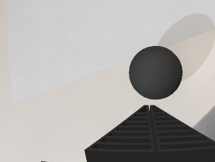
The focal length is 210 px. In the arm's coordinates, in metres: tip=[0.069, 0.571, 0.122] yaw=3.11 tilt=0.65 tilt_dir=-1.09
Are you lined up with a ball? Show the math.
Ball: at (155, 73)
Where the gripper would land if lowered vertically: (174, 104)
Error right in the picture ≈ -0.008 m
Error up in the picture ≈ 0.033 m
Picture right, in the arm's axes = (cos(yaw), sin(yaw)) = (cos(3.11), sin(3.11)) = (-1.000, 0.032)
Picture up, in the arm's axes = (-sin(yaw), cos(yaw)) = (-0.032, -1.000)
Move = error right * picture right + error up * picture up = -0.008 * (-1.000, 0.032) + 0.033 * (-0.032, -1.000) = (0.007, -0.033) m
Goal = tip + move = (0.069, 0.571) + (0.007, -0.033) = (0.076, 0.538) m
Length of the move = sqrt(0.007^2 + (-0.033)^2) = 0.034 m
Lined up (within 0.02 m)? 0.034 >= 0.02, so no
